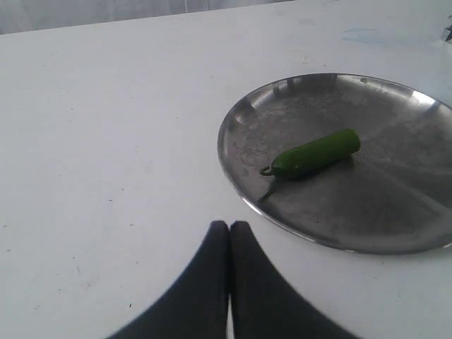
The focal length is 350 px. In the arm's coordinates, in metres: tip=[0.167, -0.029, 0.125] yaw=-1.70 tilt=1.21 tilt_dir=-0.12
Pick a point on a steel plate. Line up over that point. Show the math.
Steel plate: pixel (395, 219)
Going straight down, the gripper lands: below the image
Gap right in the image ~ 0.130 m
Gap up in the image ~ 0.106 m
Image right, in the arm's axes = (cos(yaw), sin(yaw)) = (cos(-1.70), sin(-1.70)) = (-0.129, -0.992)
Image up, in the arm's axes = (-sin(yaw), cos(yaw)) = (0.992, -0.129)
Move = gap right * image right + gap up * image up = 0.130 * (-0.129, -0.992) + 0.106 * (0.992, -0.129) = (0.088, -0.143) m
New position = tip + move = (0.167, -0.029) + (0.088, -0.143) = (0.255, -0.172) m
Distance to move = sqrt(0.088**2 + (-0.143)**2) = 0.168 m
Already lined up (within 0.02 m)? 0.168 >= 0.02, so no
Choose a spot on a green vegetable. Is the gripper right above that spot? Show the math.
Green vegetable: pixel (316, 152)
Going straight down, the gripper lands: below the image
Gap right in the image ~ 0.076 m
Gap up in the image ~ 0.164 m
Image right, in the arm's axes = (cos(yaw), sin(yaw)) = (cos(-1.70), sin(-1.70)) = (-0.129, -0.992)
Image up, in the arm's axes = (-sin(yaw), cos(yaw)) = (0.992, -0.129)
Move = gap right * image right + gap up * image up = 0.076 * (-0.129, -0.992) + 0.164 * (0.992, -0.129) = (0.153, -0.097) m
New position = tip + move = (0.167, -0.029) + (0.153, -0.097) = (0.320, -0.126) m
Distance to move = sqrt(0.153**2 + (-0.097)**2) = 0.181 m
Lined up (within 0.02 m)? 0.181 >= 0.02, so no
